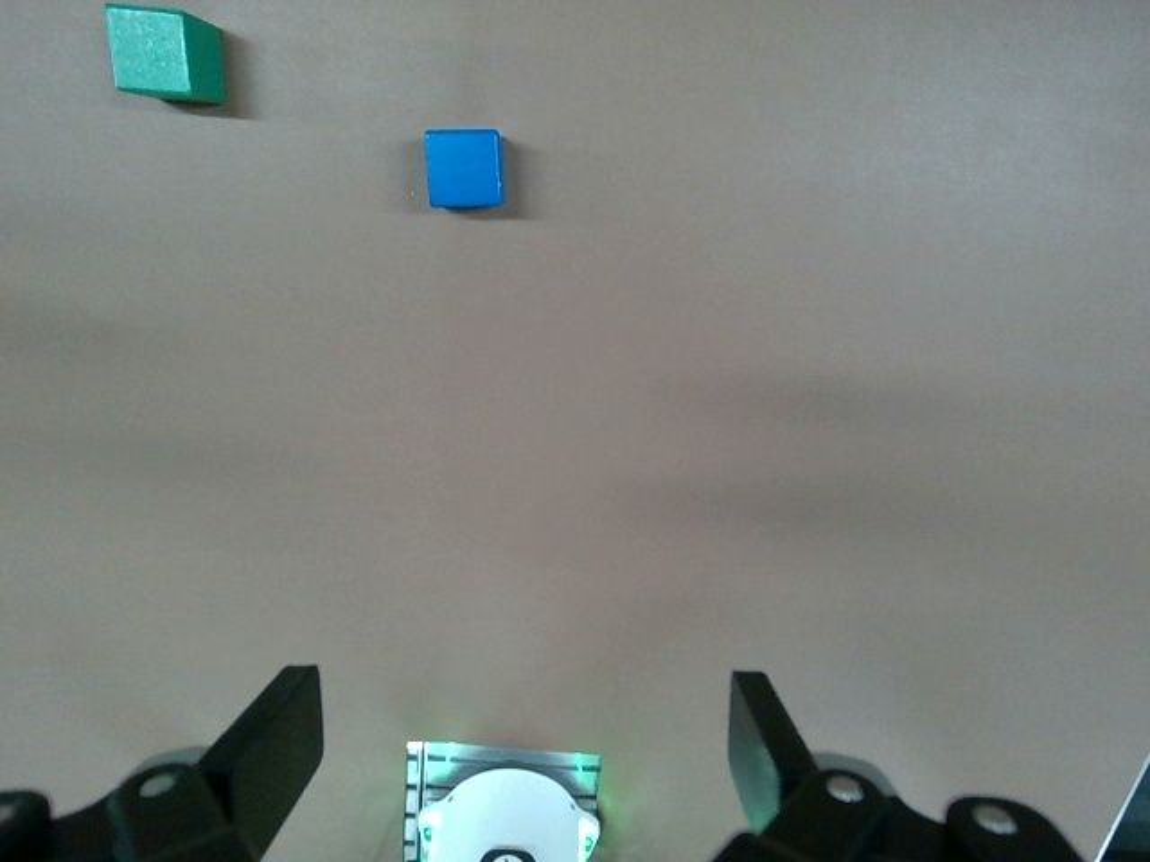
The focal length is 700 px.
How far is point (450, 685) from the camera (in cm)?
66.2
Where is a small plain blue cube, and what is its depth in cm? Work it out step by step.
Position in the image: (464, 157)
Opposite edges: (463, 130), (463, 207)
Span in pixels = 207 - 130 = 77 px
Physical span ≈ 4.9 cm
Depth = focal length × physical span / span in pixels = 700 × 4.9 / 77 = 44.5 cm
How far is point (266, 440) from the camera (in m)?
0.578
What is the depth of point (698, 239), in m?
0.535
